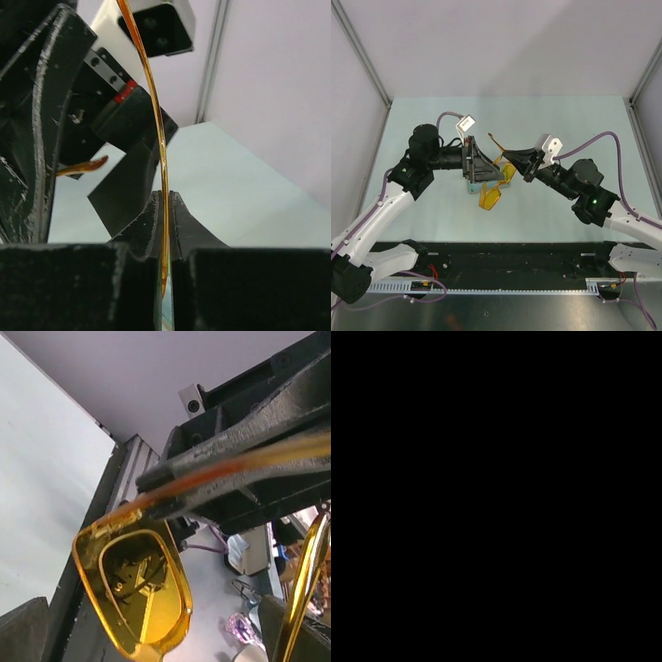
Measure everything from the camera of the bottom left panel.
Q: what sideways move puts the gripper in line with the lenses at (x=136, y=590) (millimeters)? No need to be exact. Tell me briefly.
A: 6 millimetres left.
